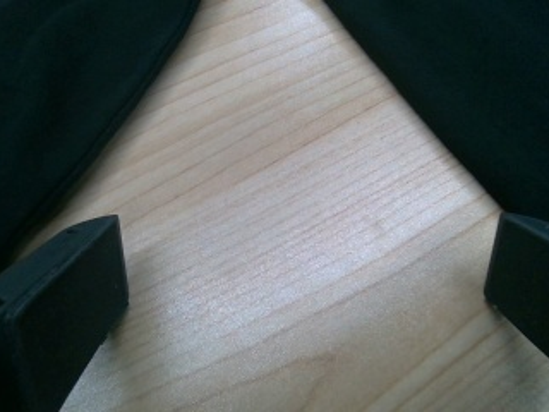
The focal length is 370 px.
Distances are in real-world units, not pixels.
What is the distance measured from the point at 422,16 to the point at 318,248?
9.9cm

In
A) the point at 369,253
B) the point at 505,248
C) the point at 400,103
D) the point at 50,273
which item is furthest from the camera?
the point at 400,103

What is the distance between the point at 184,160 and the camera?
0.116 metres

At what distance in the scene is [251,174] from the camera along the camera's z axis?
0.113 metres

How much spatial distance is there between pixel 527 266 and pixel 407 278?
29 millimetres

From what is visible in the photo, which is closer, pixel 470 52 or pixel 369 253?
pixel 369 253

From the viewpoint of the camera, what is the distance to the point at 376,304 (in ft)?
0.315

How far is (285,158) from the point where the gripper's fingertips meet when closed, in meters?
0.023

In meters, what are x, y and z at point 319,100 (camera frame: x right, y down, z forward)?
(0.015, -0.036, 0.126)

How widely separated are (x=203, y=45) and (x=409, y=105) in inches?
3.03

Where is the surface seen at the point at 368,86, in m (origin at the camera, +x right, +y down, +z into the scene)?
(0.032, -0.041, 0.129)

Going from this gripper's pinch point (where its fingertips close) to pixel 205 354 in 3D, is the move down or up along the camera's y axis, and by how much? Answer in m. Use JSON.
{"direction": "down", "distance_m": 0.029}

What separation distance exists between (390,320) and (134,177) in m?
0.083

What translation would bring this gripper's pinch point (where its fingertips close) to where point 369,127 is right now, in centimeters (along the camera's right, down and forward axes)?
(2.4, -3.3, 0.7)

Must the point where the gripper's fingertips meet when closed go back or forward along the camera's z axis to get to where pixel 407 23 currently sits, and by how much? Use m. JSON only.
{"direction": "forward", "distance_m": 0.024}

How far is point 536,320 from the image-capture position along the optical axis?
0.245 feet

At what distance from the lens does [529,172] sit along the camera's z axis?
0.110 meters

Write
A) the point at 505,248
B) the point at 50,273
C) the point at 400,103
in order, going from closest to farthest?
1. the point at 50,273
2. the point at 505,248
3. the point at 400,103

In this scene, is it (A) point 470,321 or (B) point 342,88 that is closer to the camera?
(A) point 470,321

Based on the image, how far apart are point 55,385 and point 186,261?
4.5 centimetres

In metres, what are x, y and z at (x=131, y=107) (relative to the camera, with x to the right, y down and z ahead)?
(-0.046, -0.032, 0.119)

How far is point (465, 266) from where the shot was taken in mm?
101

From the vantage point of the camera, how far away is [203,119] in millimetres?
122

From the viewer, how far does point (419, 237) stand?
104 mm

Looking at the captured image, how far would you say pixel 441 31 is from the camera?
0.135 meters

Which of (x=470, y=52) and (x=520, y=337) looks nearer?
(x=520, y=337)
